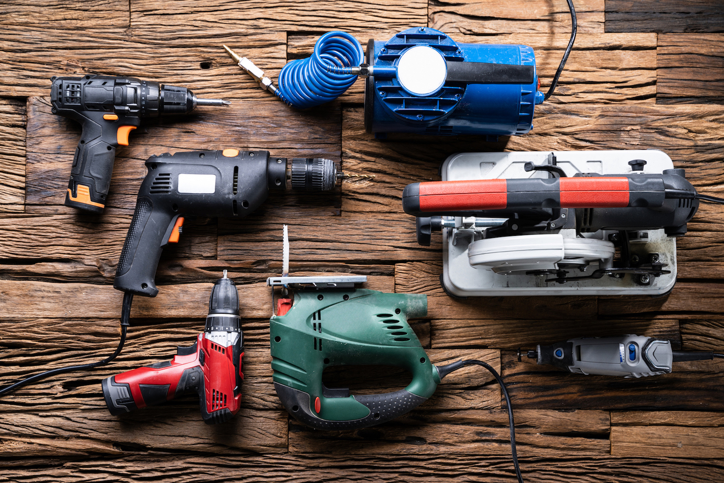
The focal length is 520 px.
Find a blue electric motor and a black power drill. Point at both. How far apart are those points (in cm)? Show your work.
Blue electric motor: at (449, 85), depth ≈ 58.6 cm
Black power drill: at (204, 199), depth ≈ 64.7 cm
Difference across the image ≈ 31.7 cm
Depth difference = 64.7 − 58.6 = 6.1 cm
Total distance = √(difference across the image² + depth difference²) = √(31.7² + 6.1²) = 32.3 cm
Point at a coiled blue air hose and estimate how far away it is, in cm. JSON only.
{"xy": [316, 74], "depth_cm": 63.8}
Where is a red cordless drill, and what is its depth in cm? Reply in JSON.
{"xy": [192, 367], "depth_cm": 65.1}
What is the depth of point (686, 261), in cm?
70.1
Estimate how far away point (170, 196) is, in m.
0.646
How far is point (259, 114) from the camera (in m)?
0.703
